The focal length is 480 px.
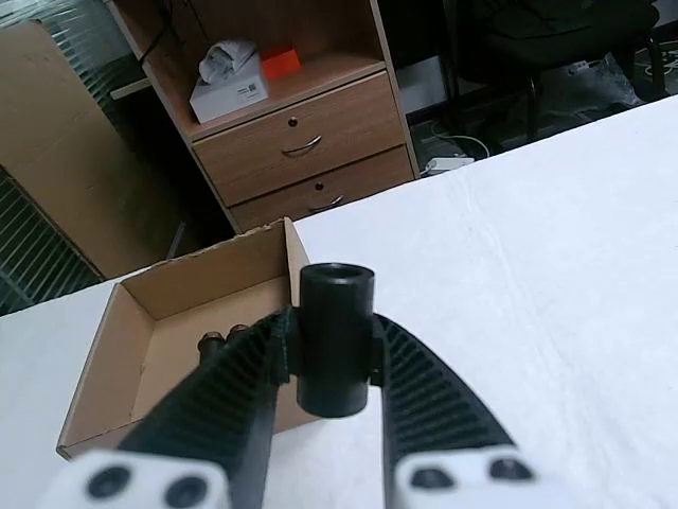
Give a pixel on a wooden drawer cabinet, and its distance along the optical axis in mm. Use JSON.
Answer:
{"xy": [298, 139], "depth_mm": 971}

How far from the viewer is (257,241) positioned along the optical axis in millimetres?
360

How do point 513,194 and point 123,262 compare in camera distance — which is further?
point 123,262

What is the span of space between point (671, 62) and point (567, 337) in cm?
151.1

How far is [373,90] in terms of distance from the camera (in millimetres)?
923

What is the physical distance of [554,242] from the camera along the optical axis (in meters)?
0.311

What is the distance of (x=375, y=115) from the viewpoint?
3.117 feet

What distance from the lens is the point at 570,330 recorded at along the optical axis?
261 mm

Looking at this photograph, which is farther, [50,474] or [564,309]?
[50,474]

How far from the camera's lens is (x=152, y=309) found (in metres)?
0.380

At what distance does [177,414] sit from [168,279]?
0.293 meters

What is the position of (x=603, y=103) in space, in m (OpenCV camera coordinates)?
(0.703, -0.380, 1.262)

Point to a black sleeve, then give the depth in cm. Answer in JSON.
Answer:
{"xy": [336, 319], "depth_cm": 12.9}

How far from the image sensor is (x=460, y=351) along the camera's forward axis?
10.85 inches

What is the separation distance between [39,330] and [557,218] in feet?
1.475

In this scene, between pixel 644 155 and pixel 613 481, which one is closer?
pixel 613 481

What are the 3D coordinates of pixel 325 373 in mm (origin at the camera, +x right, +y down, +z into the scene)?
(-3, 34, 131)

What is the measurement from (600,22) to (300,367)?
1.260m

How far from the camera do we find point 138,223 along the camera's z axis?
109.2cm
